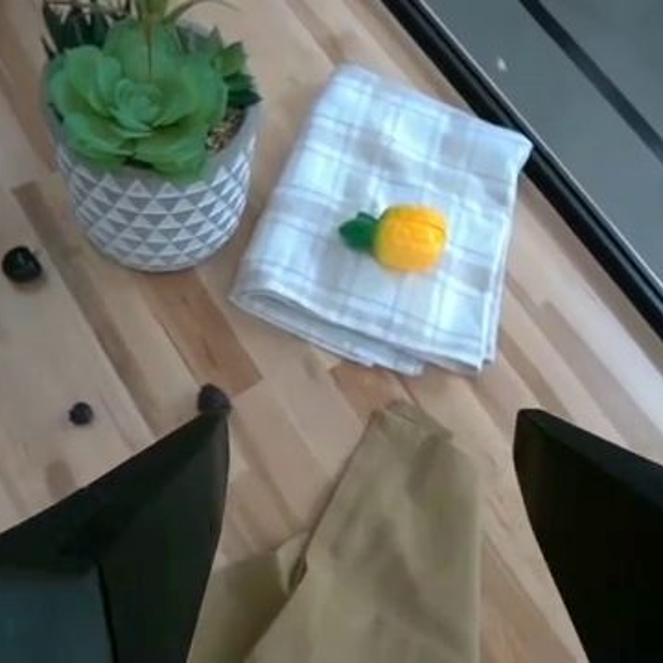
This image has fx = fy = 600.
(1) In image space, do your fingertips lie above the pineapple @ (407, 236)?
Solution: no
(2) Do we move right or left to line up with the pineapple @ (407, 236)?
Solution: right
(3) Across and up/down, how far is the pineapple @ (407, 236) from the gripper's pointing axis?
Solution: 5.1 cm to the right; 3.3 cm down
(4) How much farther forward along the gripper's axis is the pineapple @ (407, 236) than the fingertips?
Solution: 34.0 cm
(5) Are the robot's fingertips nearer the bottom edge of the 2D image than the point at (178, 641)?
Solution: no
